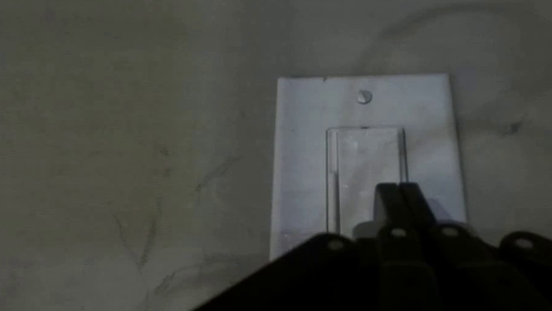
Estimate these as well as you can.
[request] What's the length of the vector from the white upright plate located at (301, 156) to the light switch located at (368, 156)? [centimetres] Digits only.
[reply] 3.0
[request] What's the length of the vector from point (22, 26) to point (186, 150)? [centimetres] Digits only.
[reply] 11.9
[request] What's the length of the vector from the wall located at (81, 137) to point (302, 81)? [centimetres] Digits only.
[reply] 10.6
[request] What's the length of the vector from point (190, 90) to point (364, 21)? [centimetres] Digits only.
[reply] 9.3
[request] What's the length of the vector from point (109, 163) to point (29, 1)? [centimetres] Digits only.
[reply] 11.2
